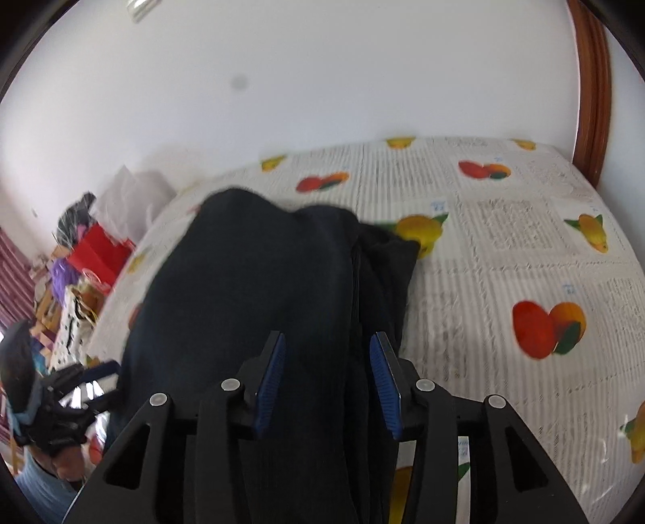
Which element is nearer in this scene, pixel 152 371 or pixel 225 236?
pixel 152 371

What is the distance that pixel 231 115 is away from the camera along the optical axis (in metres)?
0.39

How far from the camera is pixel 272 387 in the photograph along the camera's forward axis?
8.6cm

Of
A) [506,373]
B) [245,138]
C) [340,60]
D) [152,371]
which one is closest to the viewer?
[506,373]

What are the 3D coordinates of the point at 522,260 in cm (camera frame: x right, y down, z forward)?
(18.6, -1.2, 18.3)

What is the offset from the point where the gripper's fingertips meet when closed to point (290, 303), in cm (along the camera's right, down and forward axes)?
(-2.6, -1.6, 3.8)

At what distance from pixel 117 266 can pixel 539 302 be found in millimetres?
923

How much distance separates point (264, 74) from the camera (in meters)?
0.32

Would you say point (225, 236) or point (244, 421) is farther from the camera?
point (225, 236)

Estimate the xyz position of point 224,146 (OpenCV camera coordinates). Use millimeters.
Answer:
(-216, -267, 445)

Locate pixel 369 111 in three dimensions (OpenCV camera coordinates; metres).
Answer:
(0.072, -0.274, 0.354)

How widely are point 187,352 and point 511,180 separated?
0.41m

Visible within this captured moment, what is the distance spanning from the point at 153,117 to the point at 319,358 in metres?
0.61

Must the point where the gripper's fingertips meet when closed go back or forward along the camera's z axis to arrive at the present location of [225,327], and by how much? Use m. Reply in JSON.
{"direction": "forward", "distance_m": 0.036}

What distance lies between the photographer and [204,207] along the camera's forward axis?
26.9cm

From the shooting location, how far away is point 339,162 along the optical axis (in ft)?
1.23

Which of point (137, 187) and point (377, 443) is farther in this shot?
point (137, 187)

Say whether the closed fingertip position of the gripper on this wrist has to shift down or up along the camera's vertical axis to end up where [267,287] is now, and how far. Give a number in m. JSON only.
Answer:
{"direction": "up", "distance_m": 0.026}

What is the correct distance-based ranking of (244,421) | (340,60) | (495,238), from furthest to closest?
1. (340,60)
2. (495,238)
3. (244,421)

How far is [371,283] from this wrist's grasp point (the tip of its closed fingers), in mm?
64

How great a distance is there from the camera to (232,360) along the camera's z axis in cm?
14.8

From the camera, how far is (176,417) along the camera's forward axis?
0.06 m

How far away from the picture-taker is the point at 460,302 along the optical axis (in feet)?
0.60

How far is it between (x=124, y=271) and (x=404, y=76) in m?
0.64

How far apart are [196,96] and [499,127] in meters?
0.57

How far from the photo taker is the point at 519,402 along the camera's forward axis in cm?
11.9

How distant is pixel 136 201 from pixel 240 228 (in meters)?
0.51
